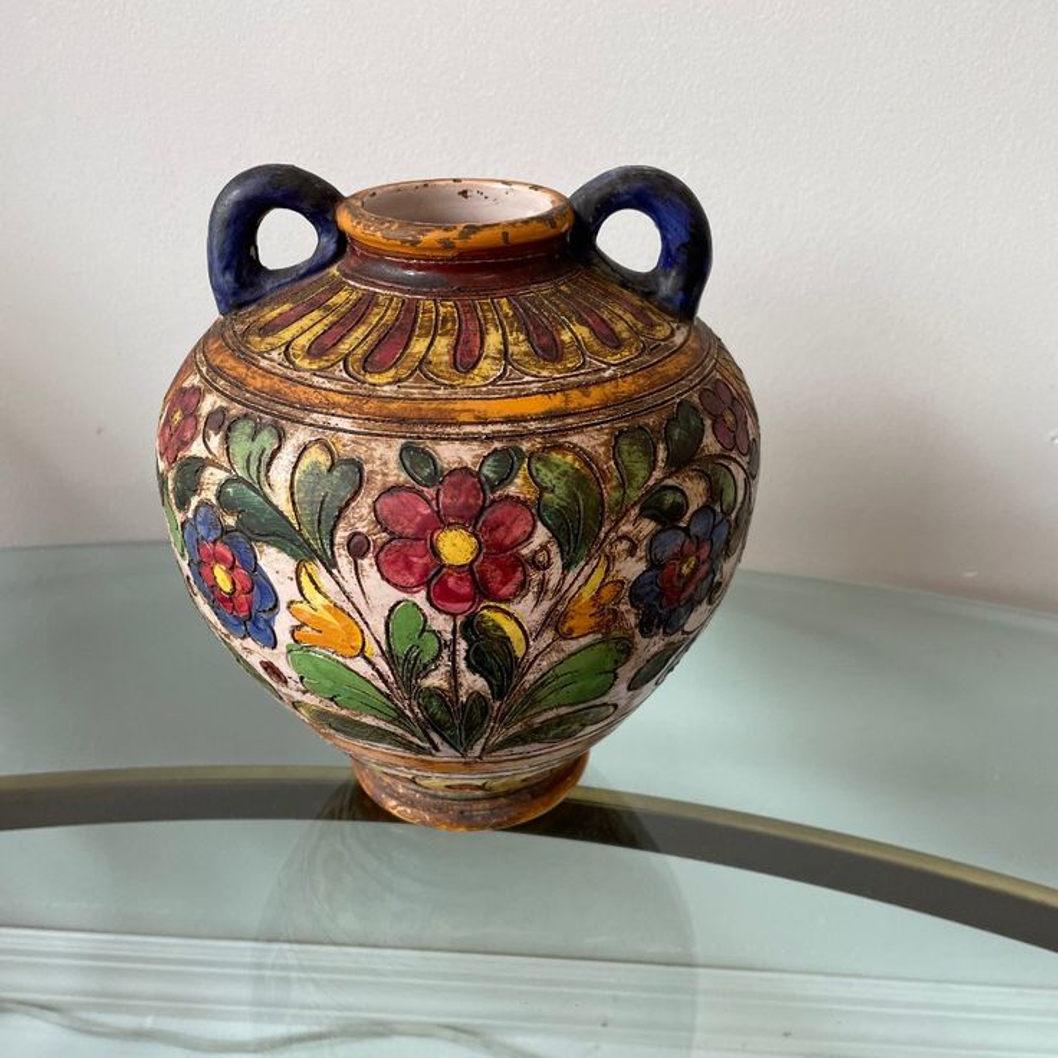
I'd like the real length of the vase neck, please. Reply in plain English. 7.7 cm or so.
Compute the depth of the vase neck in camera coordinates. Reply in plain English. Depth: 70.8 cm.
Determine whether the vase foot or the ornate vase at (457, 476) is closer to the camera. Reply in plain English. Should be the ornate vase.
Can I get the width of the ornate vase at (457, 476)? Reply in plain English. Just about 20.6 cm.
